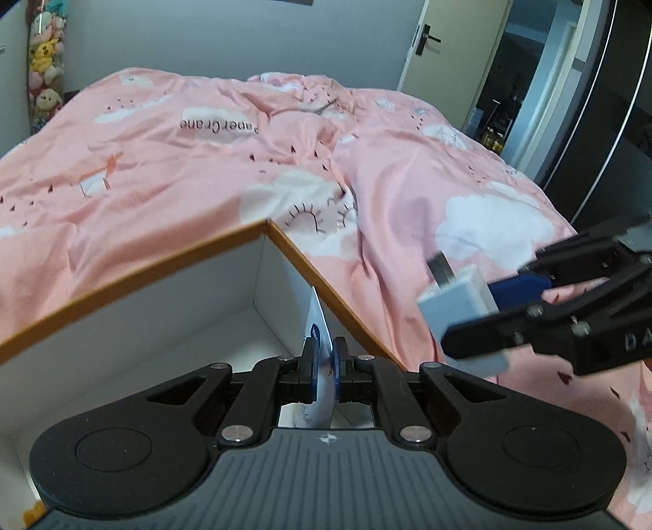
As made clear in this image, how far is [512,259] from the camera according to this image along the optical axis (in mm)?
270

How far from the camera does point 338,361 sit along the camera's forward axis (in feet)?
0.378

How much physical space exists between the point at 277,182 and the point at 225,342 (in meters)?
0.215

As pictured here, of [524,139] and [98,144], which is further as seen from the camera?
[524,139]

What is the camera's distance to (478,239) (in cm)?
28.5

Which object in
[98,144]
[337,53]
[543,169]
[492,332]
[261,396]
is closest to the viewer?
[261,396]

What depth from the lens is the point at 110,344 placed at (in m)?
0.166

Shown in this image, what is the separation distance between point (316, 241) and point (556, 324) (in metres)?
0.295

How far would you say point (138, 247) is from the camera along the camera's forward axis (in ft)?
0.829

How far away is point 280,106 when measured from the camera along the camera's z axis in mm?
628

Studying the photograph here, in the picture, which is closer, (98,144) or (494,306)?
(494,306)

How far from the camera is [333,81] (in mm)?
961

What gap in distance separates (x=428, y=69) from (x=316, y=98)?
1597 mm

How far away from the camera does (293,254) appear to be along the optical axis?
196 millimetres

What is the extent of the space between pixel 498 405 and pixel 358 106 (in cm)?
106.3

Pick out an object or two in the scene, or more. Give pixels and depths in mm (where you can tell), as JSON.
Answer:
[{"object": "pink cloud-print duvet", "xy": [203, 162]}, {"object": "charger", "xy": [458, 301], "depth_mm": 133}, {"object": "orange-rimmed cardboard box", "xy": [138, 270], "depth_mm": 149}, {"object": "door", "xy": [456, 53], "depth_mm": 1701}, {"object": "white cream tube", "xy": [317, 326]}]

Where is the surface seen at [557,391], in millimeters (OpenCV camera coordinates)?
(186, 96, 179)

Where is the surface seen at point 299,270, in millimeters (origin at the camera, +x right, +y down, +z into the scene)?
(-20, -2, 197)
